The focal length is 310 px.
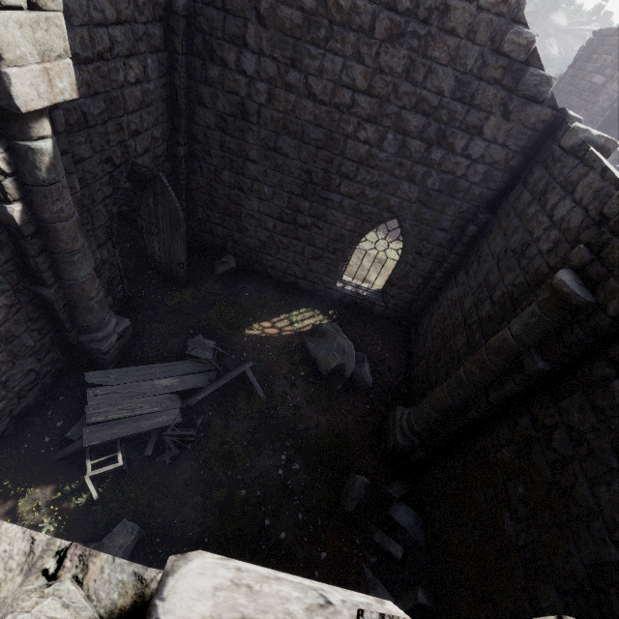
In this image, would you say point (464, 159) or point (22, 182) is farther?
point (464, 159)

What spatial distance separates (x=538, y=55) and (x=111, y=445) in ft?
39.0

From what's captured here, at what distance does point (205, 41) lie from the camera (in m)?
6.99

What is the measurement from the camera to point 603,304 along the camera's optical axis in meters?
4.04

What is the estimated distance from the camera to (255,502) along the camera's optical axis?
6531 mm

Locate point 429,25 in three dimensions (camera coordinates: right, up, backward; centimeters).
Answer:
(240, 567, -618)

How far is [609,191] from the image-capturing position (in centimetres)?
494

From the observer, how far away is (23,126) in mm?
4066

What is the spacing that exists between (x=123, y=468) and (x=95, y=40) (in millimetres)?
7691

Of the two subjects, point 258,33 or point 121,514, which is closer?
point 121,514

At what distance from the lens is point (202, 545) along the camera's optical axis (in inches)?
233

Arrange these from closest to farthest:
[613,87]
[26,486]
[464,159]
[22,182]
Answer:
1. [22,182]
2. [26,486]
3. [464,159]
4. [613,87]

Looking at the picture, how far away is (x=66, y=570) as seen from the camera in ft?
4.18

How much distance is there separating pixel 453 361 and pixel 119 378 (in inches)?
306

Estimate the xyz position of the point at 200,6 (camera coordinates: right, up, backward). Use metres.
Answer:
(-2.33, 6.49, -6.62)

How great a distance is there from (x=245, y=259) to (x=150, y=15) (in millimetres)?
6352

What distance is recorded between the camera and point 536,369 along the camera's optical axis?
470 cm

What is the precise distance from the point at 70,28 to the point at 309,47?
14.4 ft

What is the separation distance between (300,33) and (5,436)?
33.5 ft

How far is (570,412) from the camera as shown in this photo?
4.37m

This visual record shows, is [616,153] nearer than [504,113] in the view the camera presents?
No

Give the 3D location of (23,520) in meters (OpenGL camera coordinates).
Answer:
(-5.05, -3.74, -5.47)

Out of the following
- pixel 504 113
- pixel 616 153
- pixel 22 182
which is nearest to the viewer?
pixel 22 182
